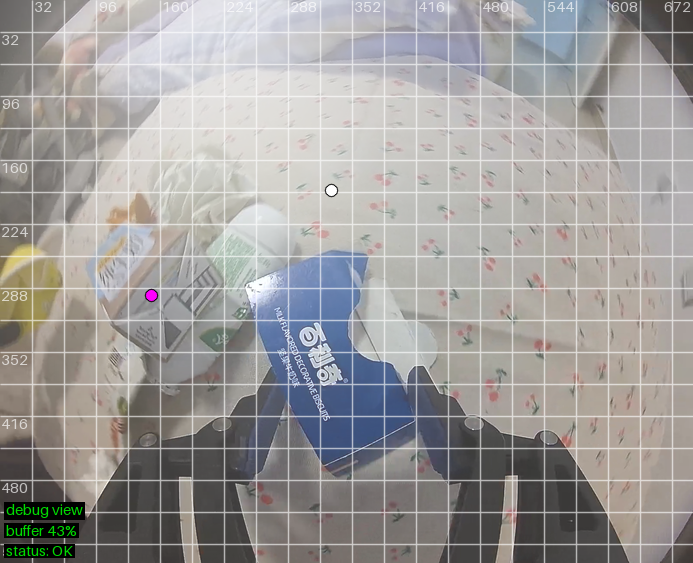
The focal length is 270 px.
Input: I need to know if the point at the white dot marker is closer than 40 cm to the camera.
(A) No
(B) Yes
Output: (B) Yes
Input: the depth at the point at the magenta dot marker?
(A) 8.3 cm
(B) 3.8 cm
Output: (A) 8.3 cm
